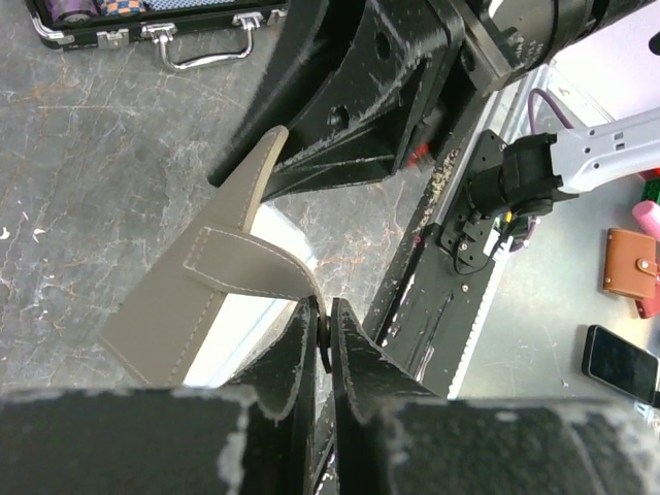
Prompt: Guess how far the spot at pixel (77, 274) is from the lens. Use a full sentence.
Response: In this image, the depth of the spot at pixel (77, 274) is roughly 0.408 meters.

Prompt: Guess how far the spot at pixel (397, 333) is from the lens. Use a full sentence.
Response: In this image, the depth of the spot at pixel (397, 333) is roughly 0.543 meters.

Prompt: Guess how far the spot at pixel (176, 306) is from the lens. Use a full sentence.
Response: In this image, the depth of the spot at pixel (176, 306) is roughly 0.160 meters.

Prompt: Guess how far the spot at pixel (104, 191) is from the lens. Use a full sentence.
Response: In this image, the depth of the spot at pixel (104, 191) is roughly 0.426 meters.

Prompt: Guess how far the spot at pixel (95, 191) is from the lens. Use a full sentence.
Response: In this image, the depth of the spot at pixel (95, 191) is roughly 0.423 meters.

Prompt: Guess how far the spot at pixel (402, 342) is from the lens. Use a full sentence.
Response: In this image, the depth of the spot at pixel (402, 342) is roughly 0.543 meters.

